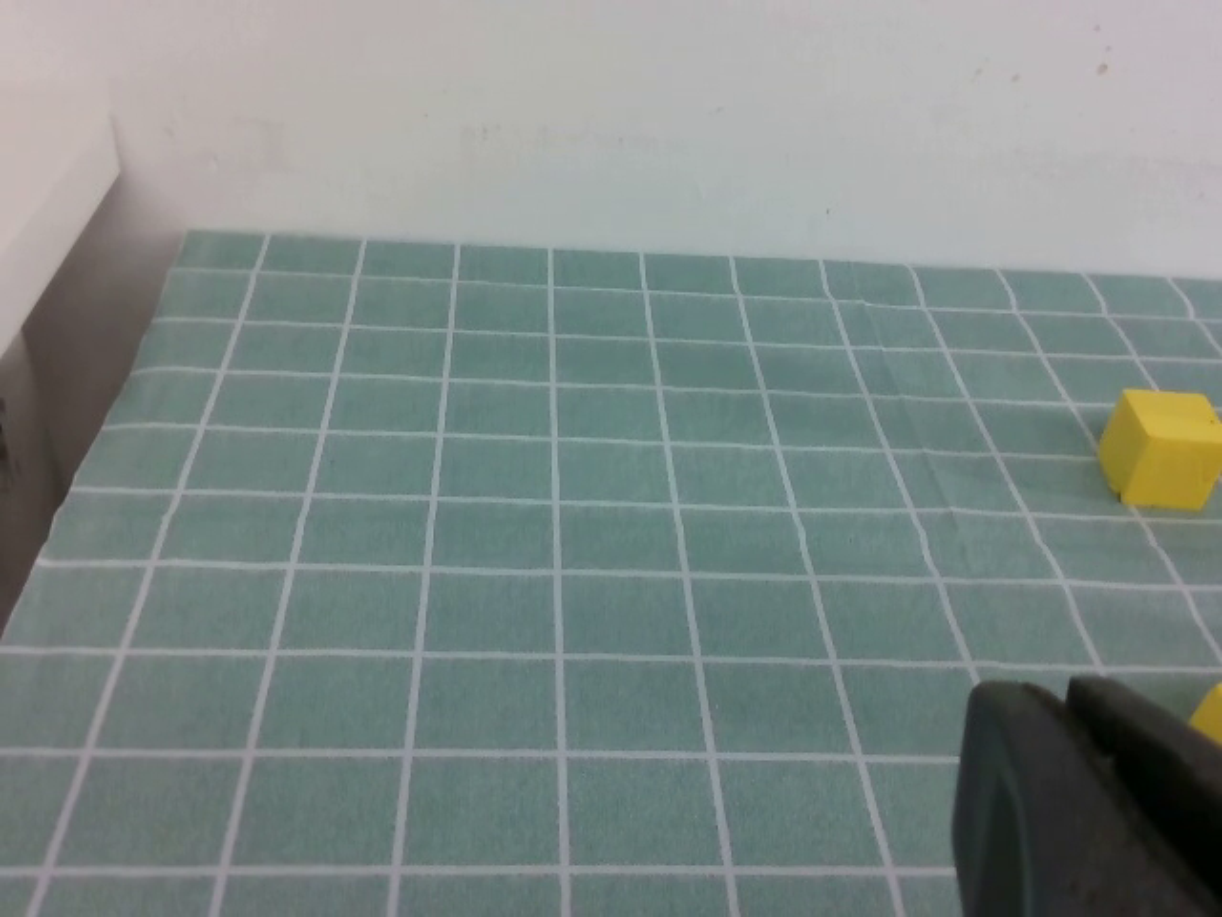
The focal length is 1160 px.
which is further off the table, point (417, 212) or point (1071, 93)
point (1071, 93)
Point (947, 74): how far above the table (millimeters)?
109 mm
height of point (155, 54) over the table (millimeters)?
92 mm
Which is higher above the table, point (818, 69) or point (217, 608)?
point (818, 69)
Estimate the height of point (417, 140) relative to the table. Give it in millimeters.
56 mm
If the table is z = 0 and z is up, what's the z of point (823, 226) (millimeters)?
20 mm
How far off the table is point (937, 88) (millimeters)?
101 mm
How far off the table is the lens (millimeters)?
312 mm
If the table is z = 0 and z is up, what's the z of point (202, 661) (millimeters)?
0 mm
